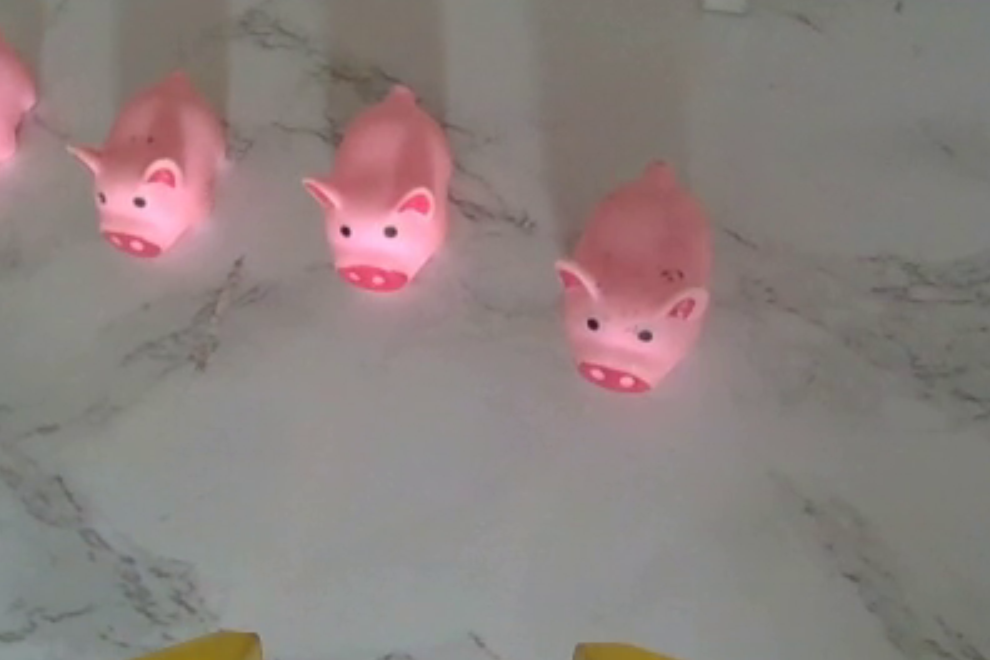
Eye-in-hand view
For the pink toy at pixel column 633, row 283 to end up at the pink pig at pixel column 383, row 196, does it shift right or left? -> Left
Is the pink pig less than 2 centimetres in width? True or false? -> False
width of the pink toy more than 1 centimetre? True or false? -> True
